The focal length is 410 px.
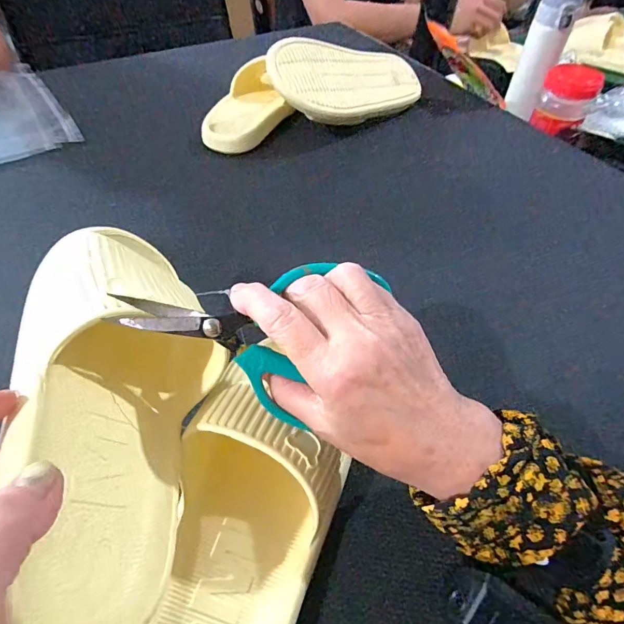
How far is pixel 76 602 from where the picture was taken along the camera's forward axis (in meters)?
0.163

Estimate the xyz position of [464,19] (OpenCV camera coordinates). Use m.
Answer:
(0.346, -0.662, 0.970)

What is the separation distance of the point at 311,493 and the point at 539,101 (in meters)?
0.814

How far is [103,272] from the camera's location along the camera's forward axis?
0.229 metres

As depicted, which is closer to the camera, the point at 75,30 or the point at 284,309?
the point at 284,309

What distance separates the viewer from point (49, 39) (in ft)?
3.175

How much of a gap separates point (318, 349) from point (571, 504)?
14.2 centimetres

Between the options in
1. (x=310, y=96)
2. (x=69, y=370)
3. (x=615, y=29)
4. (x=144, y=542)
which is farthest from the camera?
(x=615, y=29)

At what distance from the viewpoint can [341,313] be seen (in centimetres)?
20.6

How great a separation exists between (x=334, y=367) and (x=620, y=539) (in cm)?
17.9

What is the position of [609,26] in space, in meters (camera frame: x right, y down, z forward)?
(0.764, -0.729, 1.091)

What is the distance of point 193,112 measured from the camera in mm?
620

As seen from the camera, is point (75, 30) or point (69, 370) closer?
point (69, 370)

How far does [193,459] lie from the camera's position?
27.0 cm

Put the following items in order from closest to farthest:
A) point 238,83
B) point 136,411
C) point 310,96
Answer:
point 136,411, point 310,96, point 238,83

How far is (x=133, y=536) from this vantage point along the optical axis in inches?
7.61

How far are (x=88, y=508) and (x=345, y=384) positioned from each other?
13.3cm

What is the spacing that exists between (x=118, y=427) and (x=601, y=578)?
0.872ft

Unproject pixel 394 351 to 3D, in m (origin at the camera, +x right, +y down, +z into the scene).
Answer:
(0.041, 0.020, 0.203)

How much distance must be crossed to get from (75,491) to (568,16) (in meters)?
0.922

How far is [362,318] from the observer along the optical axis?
8.24 inches

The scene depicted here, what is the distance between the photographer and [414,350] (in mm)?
215

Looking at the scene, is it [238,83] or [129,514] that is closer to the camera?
[129,514]
